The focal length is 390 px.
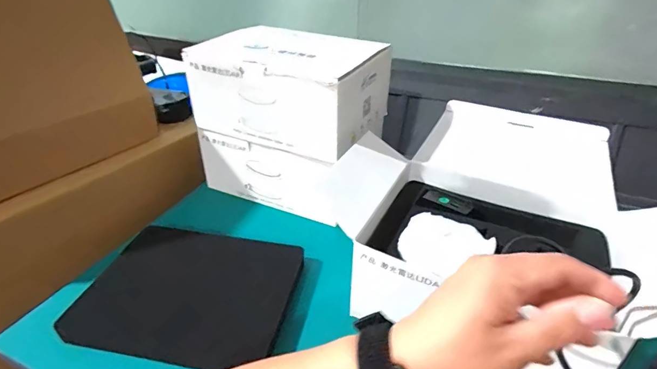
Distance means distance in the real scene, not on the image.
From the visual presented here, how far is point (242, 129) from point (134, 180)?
22.9 cm

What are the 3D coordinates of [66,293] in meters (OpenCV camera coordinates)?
(-0.334, 0.139, 0.511)

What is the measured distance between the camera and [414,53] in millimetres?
1568

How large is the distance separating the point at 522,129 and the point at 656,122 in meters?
0.430

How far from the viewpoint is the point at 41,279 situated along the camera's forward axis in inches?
24.98

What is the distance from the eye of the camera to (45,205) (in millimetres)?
576

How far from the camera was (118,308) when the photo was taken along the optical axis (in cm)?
50.0

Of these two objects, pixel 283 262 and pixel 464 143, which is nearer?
pixel 283 262

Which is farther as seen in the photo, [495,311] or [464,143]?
[464,143]

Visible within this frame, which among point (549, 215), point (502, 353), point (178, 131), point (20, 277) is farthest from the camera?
point (178, 131)

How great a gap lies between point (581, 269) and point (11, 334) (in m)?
0.583

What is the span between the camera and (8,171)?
0.722m

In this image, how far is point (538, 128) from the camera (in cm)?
67.8

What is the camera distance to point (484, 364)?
200 mm

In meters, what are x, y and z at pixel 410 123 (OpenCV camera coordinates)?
(0.215, -0.160, 1.027)

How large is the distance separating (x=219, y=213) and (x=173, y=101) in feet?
1.087

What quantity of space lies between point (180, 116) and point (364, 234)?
58.1 cm

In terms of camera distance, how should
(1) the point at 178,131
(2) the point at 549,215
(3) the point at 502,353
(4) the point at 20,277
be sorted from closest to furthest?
1. (3) the point at 502,353
2. (2) the point at 549,215
3. (4) the point at 20,277
4. (1) the point at 178,131

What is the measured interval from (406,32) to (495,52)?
1.408 ft

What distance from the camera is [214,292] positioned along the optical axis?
0.548 meters

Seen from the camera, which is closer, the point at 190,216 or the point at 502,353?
the point at 502,353

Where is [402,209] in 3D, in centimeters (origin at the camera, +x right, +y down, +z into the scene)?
(10.4, 3.5, 55.0)

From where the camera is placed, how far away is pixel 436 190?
0.572 metres
